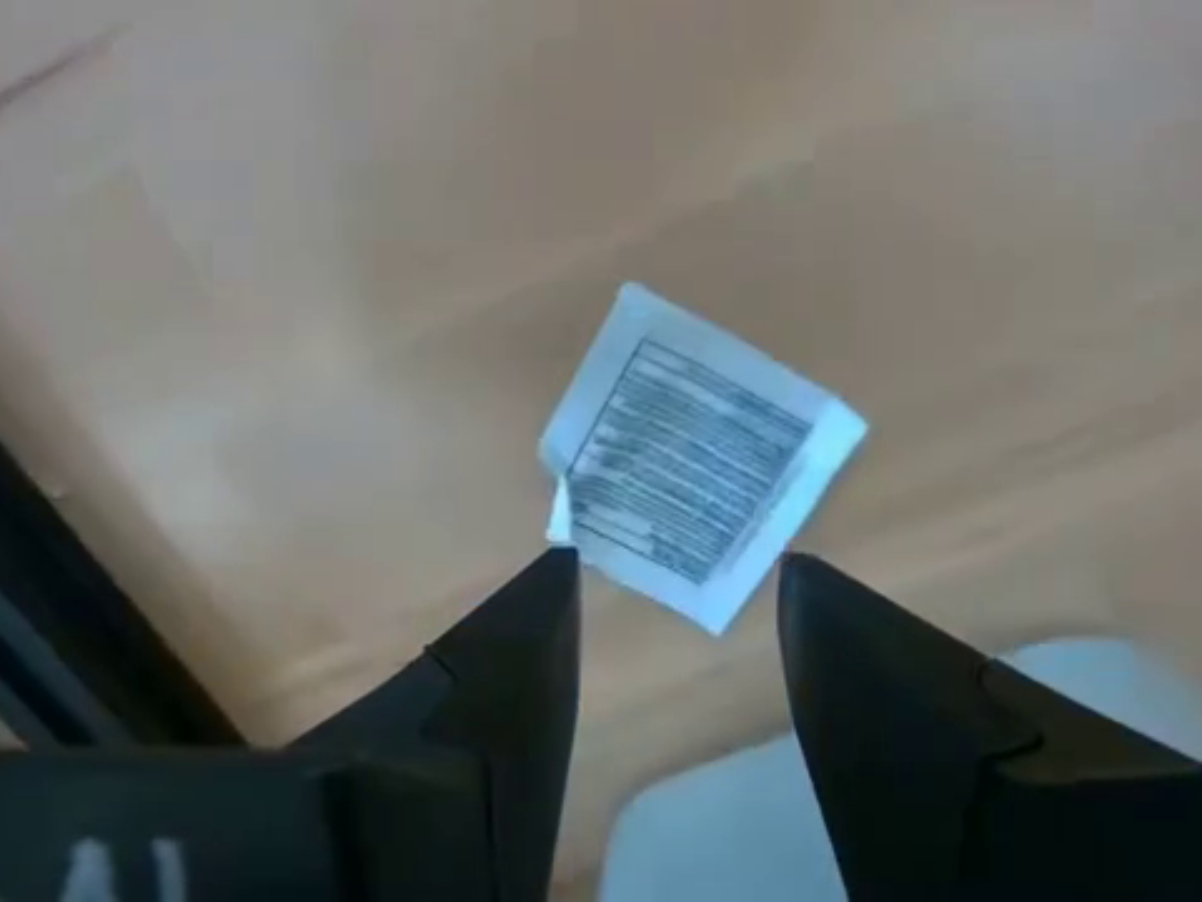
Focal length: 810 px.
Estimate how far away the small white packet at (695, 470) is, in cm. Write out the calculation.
Physical size ≈ 4.9 cm
Endpoints: (565, 396), (798, 529)
Size in the image = √((798 - 565)² + (529 - 396)²) = 268 px
Depth = focal length · physical size / size in the image = 810 · 4.9 / 268 = 14.8 cm
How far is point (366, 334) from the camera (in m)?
0.139
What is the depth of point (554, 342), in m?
0.139
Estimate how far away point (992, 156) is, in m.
0.126
